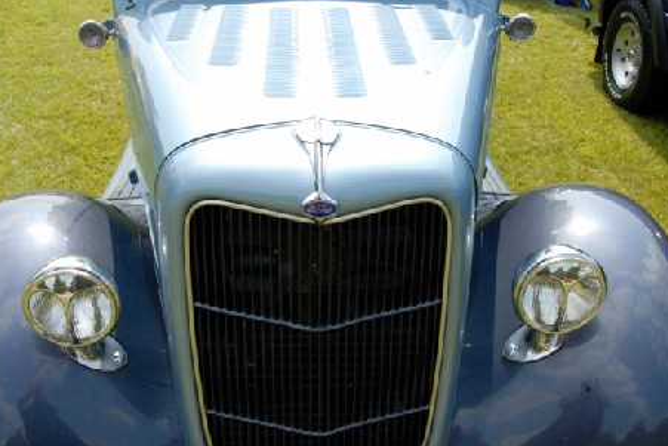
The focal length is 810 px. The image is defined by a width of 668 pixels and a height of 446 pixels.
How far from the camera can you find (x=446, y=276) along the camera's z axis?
2.20 m

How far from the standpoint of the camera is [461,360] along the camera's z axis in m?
2.46

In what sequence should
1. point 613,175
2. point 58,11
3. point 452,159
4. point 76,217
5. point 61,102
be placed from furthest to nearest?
point 58,11, point 61,102, point 613,175, point 76,217, point 452,159

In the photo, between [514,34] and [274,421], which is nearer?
[274,421]

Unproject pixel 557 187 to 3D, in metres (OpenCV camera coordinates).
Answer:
(0.78, -0.12, 2.83)

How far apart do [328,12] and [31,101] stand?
4823 millimetres

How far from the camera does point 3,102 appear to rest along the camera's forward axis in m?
6.99

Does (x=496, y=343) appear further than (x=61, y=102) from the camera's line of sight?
No

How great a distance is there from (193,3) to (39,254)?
1.22 m

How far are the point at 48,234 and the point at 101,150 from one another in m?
3.55

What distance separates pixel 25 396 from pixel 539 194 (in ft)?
5.79

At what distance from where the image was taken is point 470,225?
2.19 meters

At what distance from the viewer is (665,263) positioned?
2.59 metres

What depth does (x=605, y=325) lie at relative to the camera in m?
2.46

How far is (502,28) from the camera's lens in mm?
3367

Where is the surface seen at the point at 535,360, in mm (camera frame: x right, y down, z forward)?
(595, 407, 2418)

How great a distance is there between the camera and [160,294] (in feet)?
8.27

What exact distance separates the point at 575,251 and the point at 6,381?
1651 mm

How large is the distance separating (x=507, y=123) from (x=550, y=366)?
14.5ft

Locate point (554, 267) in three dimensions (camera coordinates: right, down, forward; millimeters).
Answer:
(611, 123, 2260)

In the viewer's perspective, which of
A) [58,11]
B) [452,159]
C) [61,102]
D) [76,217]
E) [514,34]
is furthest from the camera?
[58,11]

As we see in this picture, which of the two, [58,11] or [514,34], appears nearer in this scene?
[514,34]

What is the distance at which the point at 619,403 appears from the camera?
236cm
